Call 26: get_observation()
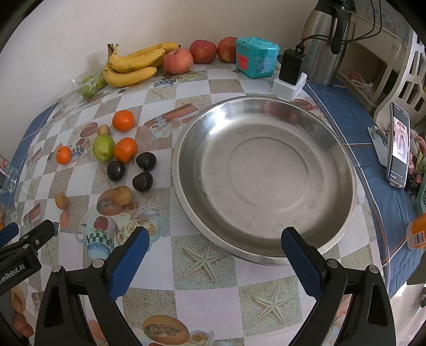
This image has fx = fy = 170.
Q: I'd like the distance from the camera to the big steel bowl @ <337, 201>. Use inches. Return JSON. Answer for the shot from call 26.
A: {"estimate_in": 6.6}
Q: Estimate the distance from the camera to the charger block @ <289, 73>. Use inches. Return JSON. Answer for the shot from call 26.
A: {"estimate_in": 9.9}
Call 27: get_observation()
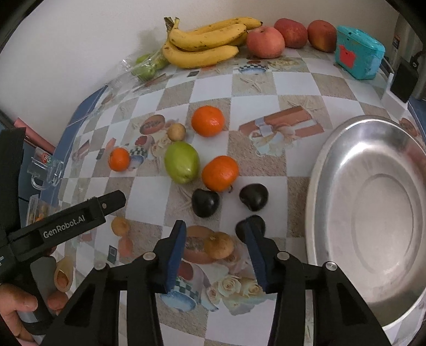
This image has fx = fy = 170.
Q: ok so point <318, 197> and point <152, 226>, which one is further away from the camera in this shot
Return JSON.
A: {"estimate": "point <152, 226>"}
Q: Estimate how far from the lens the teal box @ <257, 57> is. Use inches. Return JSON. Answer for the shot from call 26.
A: {"estimate_in": 11.0}
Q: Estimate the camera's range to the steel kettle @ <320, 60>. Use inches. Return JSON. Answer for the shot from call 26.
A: {"estimate_in": 11.6}
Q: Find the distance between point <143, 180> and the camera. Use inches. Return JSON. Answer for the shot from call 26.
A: {"estimate_in": 7.4}
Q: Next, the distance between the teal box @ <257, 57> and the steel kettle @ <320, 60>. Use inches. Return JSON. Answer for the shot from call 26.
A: {"estimate_in": 7.7}
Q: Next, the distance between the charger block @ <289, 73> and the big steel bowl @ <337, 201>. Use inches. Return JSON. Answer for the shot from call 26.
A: {"estimate_in": 9.5}
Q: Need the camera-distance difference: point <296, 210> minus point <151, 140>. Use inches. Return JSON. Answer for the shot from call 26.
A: {"estimate_in": -2.6}
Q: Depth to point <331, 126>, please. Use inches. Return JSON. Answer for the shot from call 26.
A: {"estimate_in": 9.8}
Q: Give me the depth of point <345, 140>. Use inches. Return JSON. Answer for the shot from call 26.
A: {"estimate_in": 9.2}
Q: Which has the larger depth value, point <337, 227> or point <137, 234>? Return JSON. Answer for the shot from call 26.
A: {"estimate": "point <337, 227>"}
